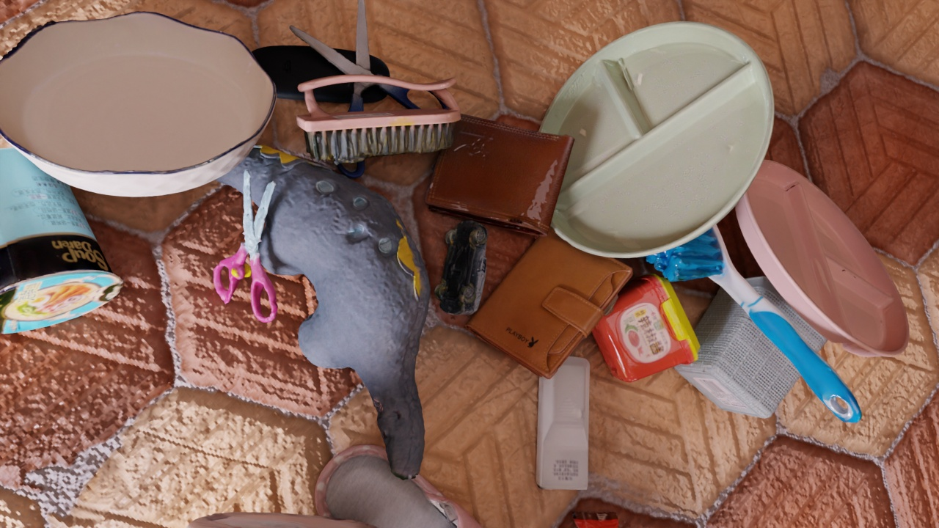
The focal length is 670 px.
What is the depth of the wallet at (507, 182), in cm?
64.2
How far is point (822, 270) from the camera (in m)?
0.659
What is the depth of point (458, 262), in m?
0.617
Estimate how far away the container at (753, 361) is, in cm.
66.6
